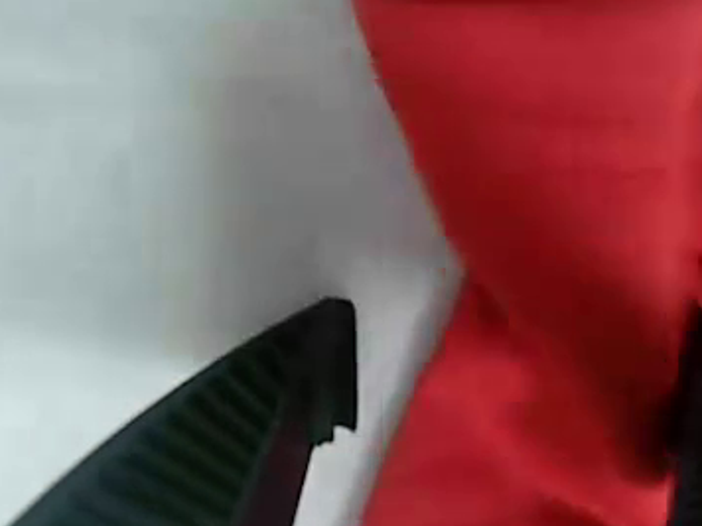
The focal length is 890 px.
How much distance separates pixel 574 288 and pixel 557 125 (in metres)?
0.023

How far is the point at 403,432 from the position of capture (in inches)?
5.56

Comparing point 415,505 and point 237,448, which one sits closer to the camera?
point 237,448

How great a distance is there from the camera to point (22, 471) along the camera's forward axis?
0.143 meters

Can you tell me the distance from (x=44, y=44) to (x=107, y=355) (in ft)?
0.152

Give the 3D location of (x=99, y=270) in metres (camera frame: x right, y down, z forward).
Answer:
(-0.036, 0.001, 0.132)

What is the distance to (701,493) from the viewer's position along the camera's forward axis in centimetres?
9.3

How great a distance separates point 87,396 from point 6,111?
4.5 cm

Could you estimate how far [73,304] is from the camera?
133 millimetres

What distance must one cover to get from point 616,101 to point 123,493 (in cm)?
8.1

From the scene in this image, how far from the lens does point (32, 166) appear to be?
0.125 metres

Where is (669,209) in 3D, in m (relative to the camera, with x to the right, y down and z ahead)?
(0.047, -0.008, 0.128)

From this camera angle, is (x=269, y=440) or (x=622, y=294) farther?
(x=622, y=294)

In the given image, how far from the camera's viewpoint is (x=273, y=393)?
11.1 cm

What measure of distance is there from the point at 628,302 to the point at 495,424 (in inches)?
1.14

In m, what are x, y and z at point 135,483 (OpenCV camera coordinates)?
(-0.023, 0.023, 0.097)

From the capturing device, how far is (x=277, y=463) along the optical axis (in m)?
0.106

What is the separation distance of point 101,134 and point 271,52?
0.026m

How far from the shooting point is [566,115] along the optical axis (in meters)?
0.123

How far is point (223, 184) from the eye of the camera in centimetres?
12.8
